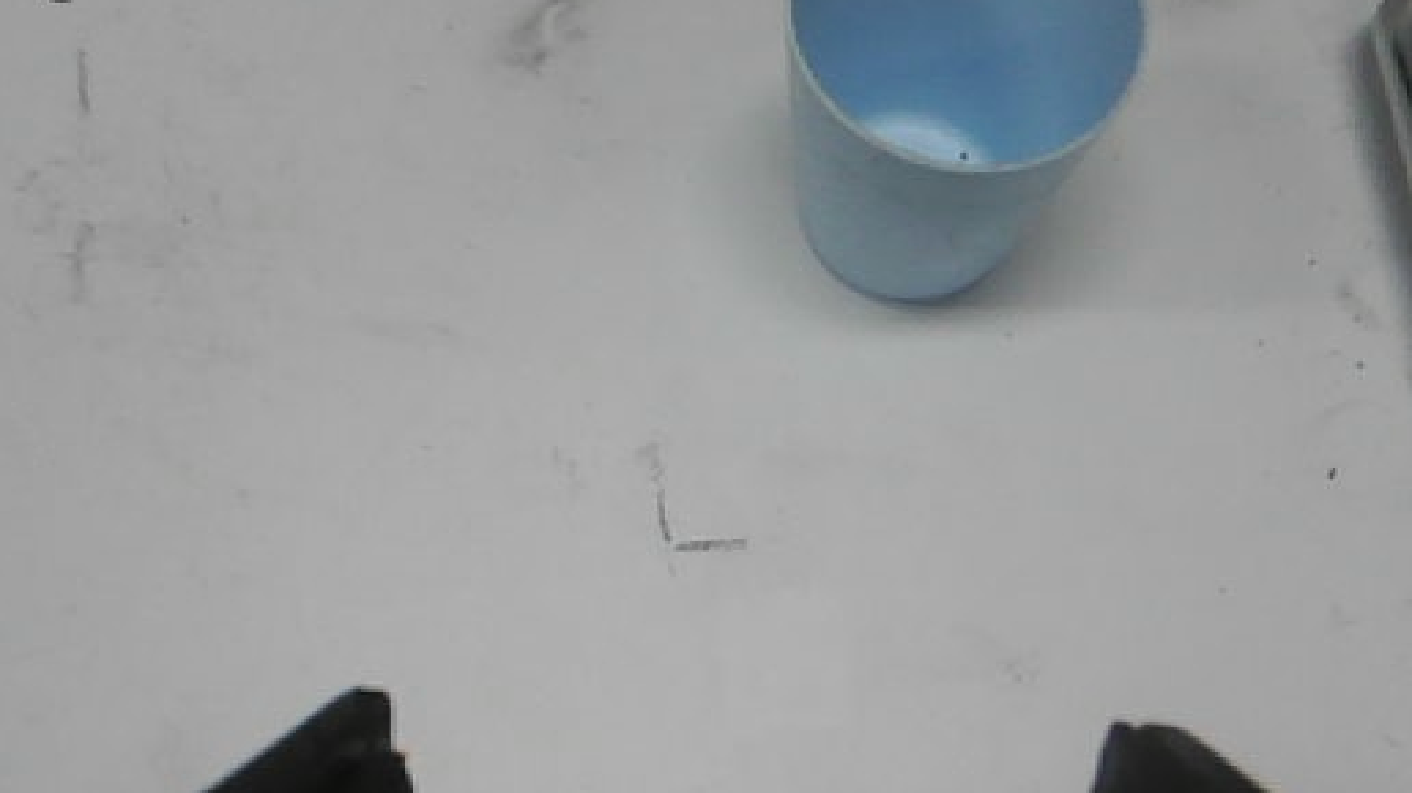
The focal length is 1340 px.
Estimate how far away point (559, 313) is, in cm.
33.9
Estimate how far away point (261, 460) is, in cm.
32.2
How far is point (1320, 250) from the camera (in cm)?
35.9
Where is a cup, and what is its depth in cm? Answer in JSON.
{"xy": [961, 28], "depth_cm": 33.2}
